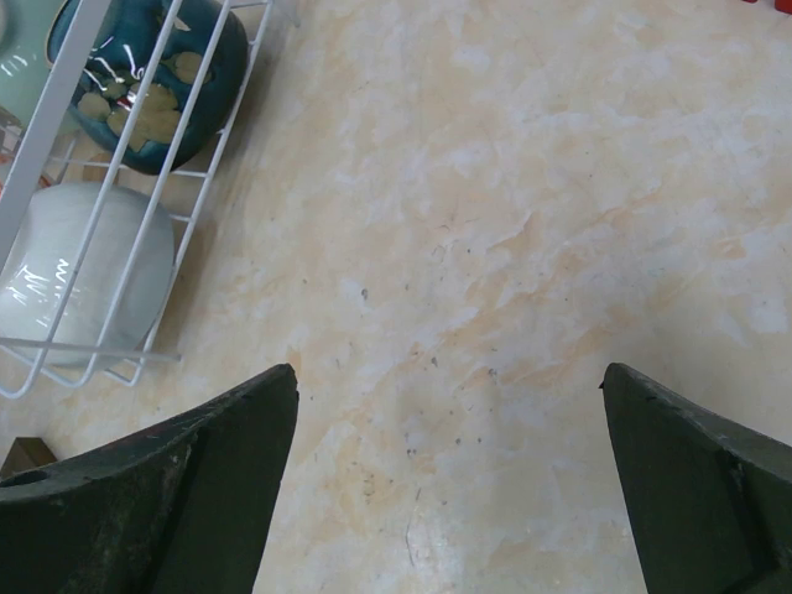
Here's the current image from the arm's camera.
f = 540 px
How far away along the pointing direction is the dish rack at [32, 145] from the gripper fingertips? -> around 12.2 cm
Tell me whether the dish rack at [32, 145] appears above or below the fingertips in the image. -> above
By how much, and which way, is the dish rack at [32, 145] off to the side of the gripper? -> 18.6 cm left
